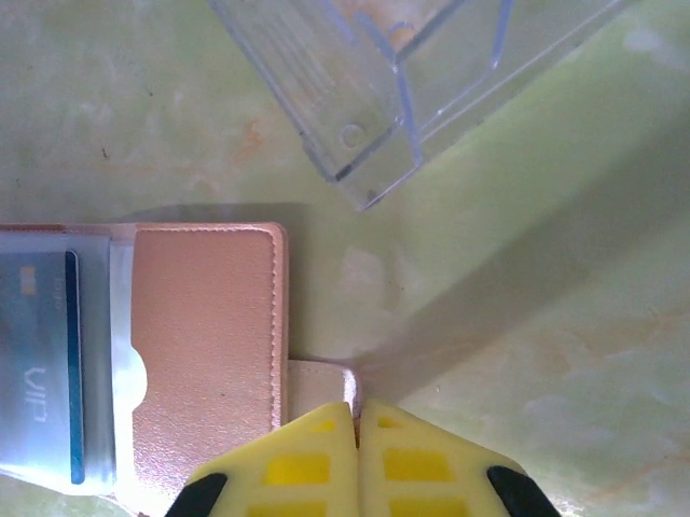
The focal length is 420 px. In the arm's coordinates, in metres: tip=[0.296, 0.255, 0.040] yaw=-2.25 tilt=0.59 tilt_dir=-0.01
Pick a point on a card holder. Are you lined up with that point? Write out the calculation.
Card holder: pixel (195, 304)
Going straight down, the gripper lands at: (393, 389)
Offset right in the image ~ -0.065 m
Offset up in the image ~ 0.023 m
Image right, in the arm's axes = (cos(yaw), sin(yaw)) = (cos(-2.25), sin(-2.25)) = (-0.628, -0.778)
Image up, in the arm's axes = (-sin(yaw), cos(yaw)) = (0.778, -0.628)
Move = offset right * image right + offset up * image up = -0.065 * (-0.628, -0.778) + 0.023 * (0.778, -0.628) = (0.059, 0.036) m
Target = tip + move = (0.296, 0.255) + (0.059, 0.036) = (0.355, 0.291) m
Distance to move = sqrt(0.059**2 + 0.036**2) = 0.069 m
Lined up (within 0.02 m)? 0.069 >= 0.02, so no
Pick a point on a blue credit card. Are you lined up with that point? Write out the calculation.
Blue credit card: pixel (41, 404)
Going straight down, the gripper lands at: (393, 389)
Offset right in the image ~ -0.135 m
Offset up in the image ~ -0.015 m
Image right, in the arm's axes = (cos(yaw), sin(yaw)) = (cos(-2.25), sin(-2.25)) = (-0.628, -0.778)
Image up, in the arm's axes = (-sin(yaw), cos(yaw)) = (0.778, -0.628)
Move = offset right * image right + offset up * image up = -0.135 * (-0.628, -0.778) + (-0.015) * (0.778, -0.628) = (0.073, 0.114) m
Target = tip + move = (0.296, 0.255) + (0.073, 0.114) = (0.369, 0.369) m
Distance to move = sqrt(0.073**2 + 0.114**2) = 0.135 m
Lined up (within 0.02 m)? 0.135 >= 0.02, so no
